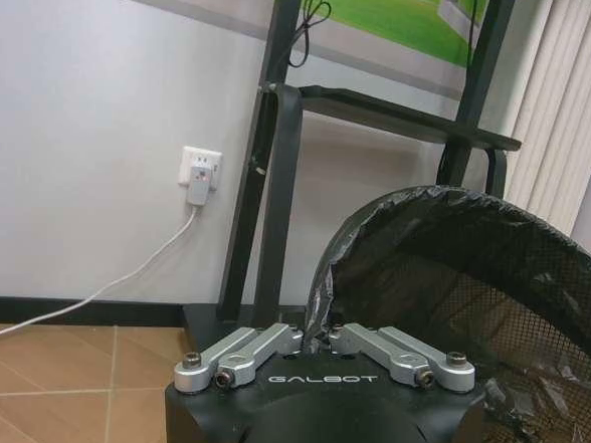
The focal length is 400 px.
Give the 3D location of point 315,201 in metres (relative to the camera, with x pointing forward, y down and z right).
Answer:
(1.010, -0.050, 0.050)

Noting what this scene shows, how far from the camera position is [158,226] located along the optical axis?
89.2 cm

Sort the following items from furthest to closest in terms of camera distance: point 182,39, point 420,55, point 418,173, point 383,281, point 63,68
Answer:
point 418,173 > point 420,55 > point 182,39 > point 63,68 > point 383,281

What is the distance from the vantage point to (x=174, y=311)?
3.123ft

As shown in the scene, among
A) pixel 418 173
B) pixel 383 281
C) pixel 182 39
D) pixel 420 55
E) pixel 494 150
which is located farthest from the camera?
pixel 418 173

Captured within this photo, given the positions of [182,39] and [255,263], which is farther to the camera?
[255,263]

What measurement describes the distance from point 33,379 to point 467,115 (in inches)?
42.75

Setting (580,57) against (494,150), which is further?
(580,57)

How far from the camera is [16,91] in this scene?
2.412 ft

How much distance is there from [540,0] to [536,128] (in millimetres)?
299

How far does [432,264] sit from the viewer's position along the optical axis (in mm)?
273

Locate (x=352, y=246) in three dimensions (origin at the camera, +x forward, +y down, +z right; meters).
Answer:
(0.217, 0.014, 0.031)

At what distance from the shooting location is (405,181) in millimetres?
1095

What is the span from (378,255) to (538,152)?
0.999 meters

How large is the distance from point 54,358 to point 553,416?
2.681 feet

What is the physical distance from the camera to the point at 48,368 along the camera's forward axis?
718mm

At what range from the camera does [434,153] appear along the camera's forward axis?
3.642 ft

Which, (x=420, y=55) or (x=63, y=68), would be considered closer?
(x=63, y=68)

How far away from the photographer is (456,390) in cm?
13.6

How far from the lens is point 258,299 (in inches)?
26.23

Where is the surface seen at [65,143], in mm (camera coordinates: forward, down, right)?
(786, -157, -461)

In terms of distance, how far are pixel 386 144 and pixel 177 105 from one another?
53.2cm

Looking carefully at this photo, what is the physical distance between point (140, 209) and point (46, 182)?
18.7cm
